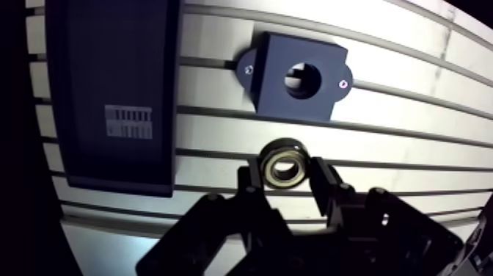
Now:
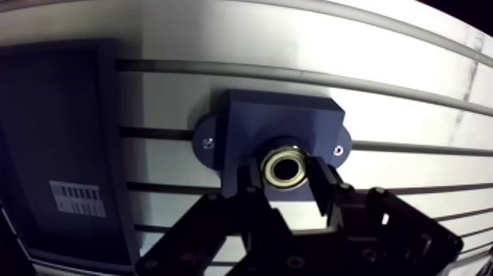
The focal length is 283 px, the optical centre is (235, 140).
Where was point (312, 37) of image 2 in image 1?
out of view
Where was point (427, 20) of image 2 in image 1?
out of view
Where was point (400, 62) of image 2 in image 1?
[387, 22]
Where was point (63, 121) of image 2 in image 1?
[131, 50]
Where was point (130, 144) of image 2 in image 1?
[184, 72]
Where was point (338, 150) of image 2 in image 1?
[343, 84]
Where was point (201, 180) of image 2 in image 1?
[238, 105]
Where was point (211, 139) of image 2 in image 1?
[251, 66]
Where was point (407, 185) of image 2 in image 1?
[399, 126]
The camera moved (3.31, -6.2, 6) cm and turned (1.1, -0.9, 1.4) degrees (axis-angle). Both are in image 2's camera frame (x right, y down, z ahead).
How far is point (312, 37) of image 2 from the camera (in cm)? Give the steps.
In image 1: out of view, so can't triangulate
Estimated depth ~ 17.1 cm
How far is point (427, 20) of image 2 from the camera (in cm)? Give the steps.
In image 1: out of view, so can't triangulate
Estimated depth ~ 16.5 cm
